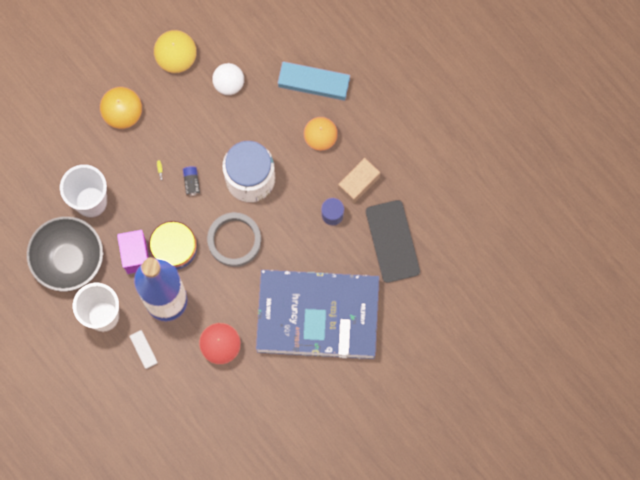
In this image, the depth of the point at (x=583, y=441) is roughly 3.06 m.
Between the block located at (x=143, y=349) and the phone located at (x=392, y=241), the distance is 0.49 m.
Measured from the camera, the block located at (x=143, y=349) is 3.08 m away.
